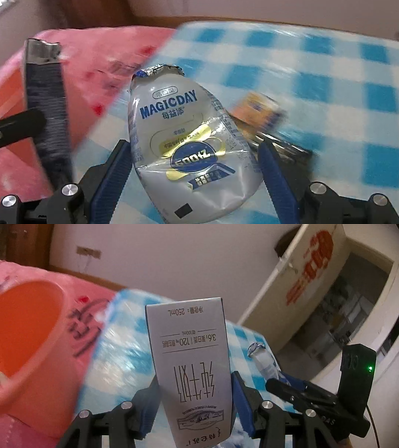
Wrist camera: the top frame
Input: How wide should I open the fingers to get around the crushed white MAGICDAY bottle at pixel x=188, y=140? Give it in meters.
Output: About 0.056 meters across.
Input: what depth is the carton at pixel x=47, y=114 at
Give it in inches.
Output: About 5.7 inches.
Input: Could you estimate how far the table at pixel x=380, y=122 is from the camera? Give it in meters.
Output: The depth is 0.231 meters.
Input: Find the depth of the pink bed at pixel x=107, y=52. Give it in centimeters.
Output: 79.5 centimeters.
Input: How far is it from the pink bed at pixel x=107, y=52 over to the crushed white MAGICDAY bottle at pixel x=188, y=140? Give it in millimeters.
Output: Straight line: 779 millimeters.
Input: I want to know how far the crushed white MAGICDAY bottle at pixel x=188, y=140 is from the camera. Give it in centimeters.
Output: Approximately 10.8 centimeters.
